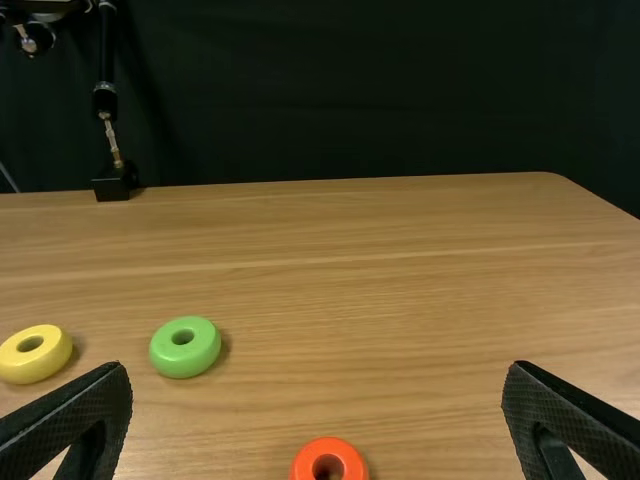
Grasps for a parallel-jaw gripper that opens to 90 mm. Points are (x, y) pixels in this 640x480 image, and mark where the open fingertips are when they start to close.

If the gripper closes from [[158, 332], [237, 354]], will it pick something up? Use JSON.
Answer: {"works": true}

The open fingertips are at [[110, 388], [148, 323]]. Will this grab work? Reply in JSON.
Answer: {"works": false, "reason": "misses"}

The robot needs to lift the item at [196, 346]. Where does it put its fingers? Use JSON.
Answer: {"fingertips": [[138, 368], [233, 338]]}

